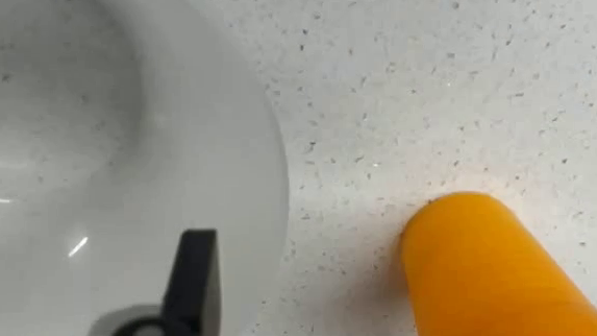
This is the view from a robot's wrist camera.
Is point x=110, y=256 nearer than 70 centimetres to the camera or not? Answer yes or no.
yes
Is point x=149, y=197 nearer than 20 centimetres to the camera or not? Answer yes or no.
no
Is point x=316, y=214 nearer than 60 centimetres to the camera or not? Answer yes or no.
yes
Is point x=498, y=301 nearer than 74 centimetres to the camera or not? Answer yes or no.
yes
